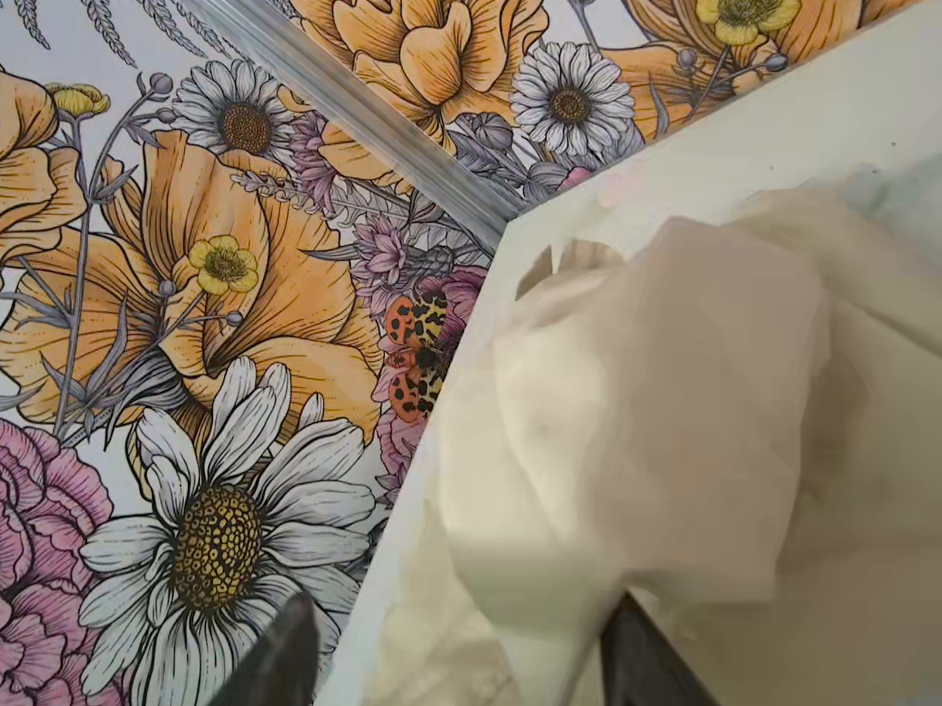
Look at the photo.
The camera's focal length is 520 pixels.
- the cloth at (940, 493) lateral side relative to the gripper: Right
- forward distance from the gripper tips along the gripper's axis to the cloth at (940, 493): 4.2 centimetres
